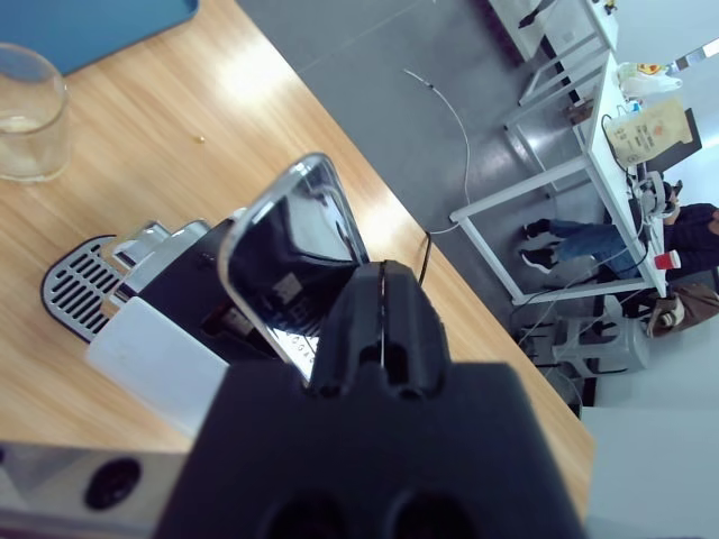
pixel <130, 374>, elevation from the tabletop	19.1 cm
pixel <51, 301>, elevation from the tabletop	2.5 cm
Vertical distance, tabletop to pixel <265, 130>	0.0 cm
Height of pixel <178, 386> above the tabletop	19.8 cm
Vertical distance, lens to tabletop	35.9 cm
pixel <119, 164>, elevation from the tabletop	0.0 cm
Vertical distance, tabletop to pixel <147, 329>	20.5 cm
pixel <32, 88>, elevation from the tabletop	4.9 cm
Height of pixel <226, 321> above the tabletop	21.0 cm
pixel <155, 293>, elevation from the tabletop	20.9 cm
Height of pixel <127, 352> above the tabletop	19.6 cm
